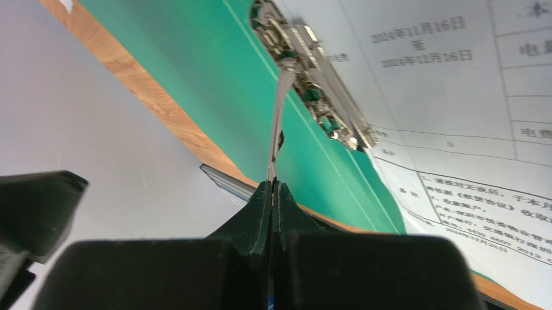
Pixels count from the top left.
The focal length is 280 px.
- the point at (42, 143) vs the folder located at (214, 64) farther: The point at (42, 143).
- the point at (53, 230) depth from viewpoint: 14.4 cm.
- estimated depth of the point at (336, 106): 13.5 cm.
